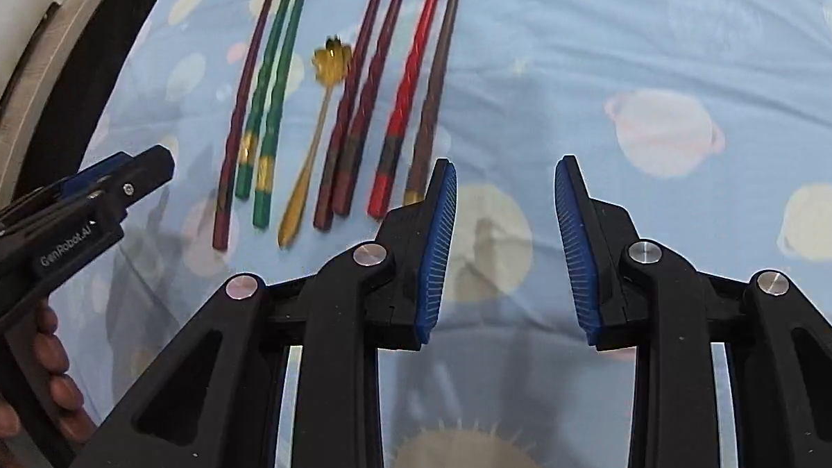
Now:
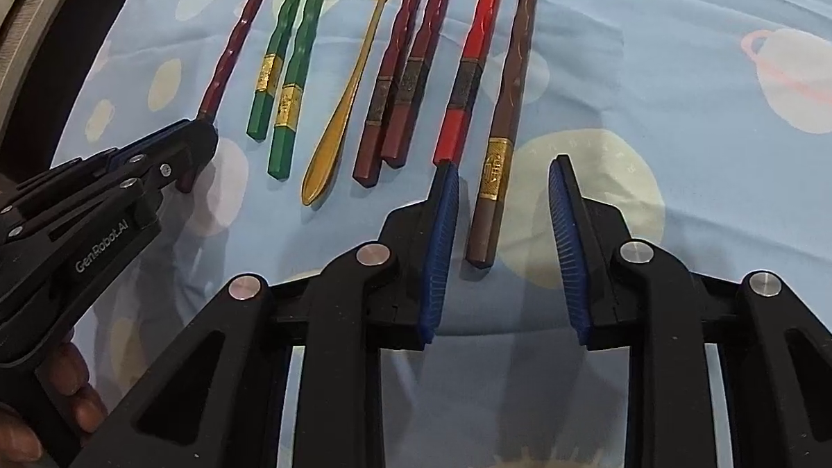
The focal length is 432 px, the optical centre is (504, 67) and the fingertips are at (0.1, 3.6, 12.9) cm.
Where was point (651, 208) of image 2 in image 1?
[523, 244]
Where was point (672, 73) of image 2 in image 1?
[544, 138]
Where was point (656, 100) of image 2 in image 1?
[531, 160]
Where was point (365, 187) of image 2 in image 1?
[323, 233]
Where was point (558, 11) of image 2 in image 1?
[459, 92]
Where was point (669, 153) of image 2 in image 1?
[539, 202]
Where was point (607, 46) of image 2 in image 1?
[494, 120]
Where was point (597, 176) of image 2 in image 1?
[483, 220]
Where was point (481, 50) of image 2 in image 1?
[400, 127]
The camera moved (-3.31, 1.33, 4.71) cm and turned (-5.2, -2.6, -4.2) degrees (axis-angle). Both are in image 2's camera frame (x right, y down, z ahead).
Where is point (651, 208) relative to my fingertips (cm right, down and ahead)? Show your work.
Match in image 1: (523, 244)
Lens distortion: too large to triangulate
Depth ≈ 11.6 cm
Right of the camera ≈ 4.3 cm
Down from the camera ≈ 4.1 cm
From the fingertips = (right, down, depth) − fingertips = (4.3, 4.1, 11.6) − (0.1, 3.6, 12.9) = (4.2, 0.5, -1.3) cm
Is that point where the fingertips would close? maybe
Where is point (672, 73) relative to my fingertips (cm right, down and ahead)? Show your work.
Match in image 1: (544, 138)
Lens distortion: too large to triangulate
Depth ≈ 13.8 cm
Right of the camera ≈ 5.7 cm
Down from the camera ≈ 0.2 cm
From the fingertips = (right, down, depth) − fingertips = (5.7, 0.2, 13.8) − (0.1, 3.6, 12.9) = (5.6, -3.4, 0.9) cm
Is that point where the fingertips would close? no
